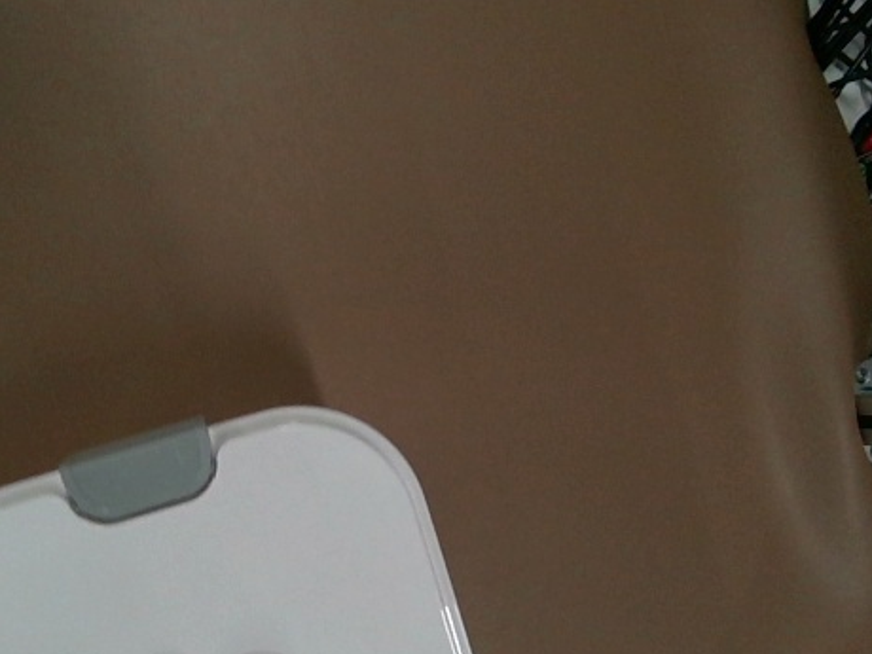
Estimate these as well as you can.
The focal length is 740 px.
Query: One statement says the grey clip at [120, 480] is right of the image centre; another says it is left. Which should be accepted, the first or the second?
(A) the first
(B) the second
Result: (B) the second
Query: Suppose the lens faces north horizontally: is the grey clip more to the west or east of the image centre?
(A) east
(B) west
Result: (B) west
Query: After flipping this image so left swaps with right, is the lid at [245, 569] on the right or left?
(A) left
(B) right
Result: (B) right
